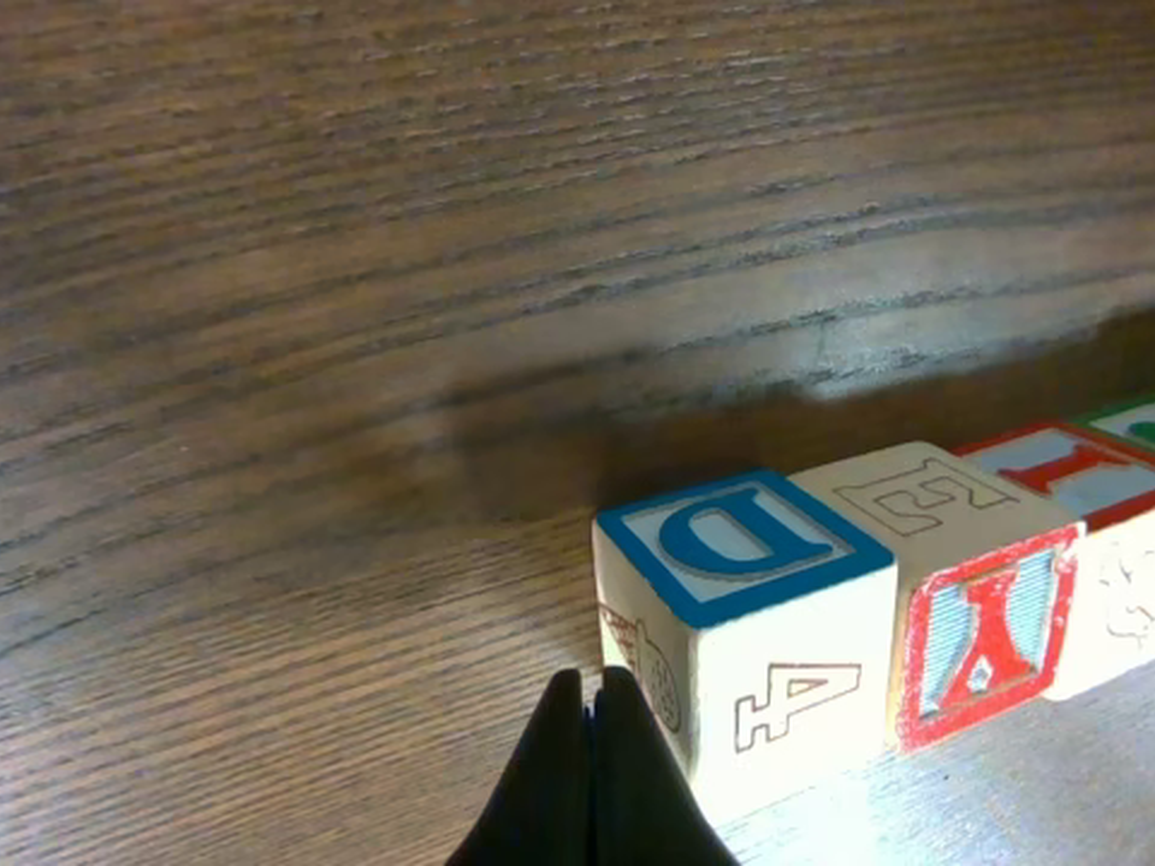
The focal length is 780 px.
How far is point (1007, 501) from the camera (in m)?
0.11
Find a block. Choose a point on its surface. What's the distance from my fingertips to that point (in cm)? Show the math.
Where the fingertips would meet: at (590, 710), depth ≈ 9.5 cm
Block: at (978, 537), depth ≈ 10.1 cm
Forward = object depth - fingertip depth = 10.1 - 9.5 = 0.6 cm
Right of the fingertips ≈ 5.0 cm
Down from the fingertips ≈ -2.0 cm
Distance = √(forward² + right² + down²) = √(0.6² + 5.0² + (-2.0)²) = 5.4 cm
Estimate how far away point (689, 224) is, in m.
0.10
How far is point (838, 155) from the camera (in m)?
0.10
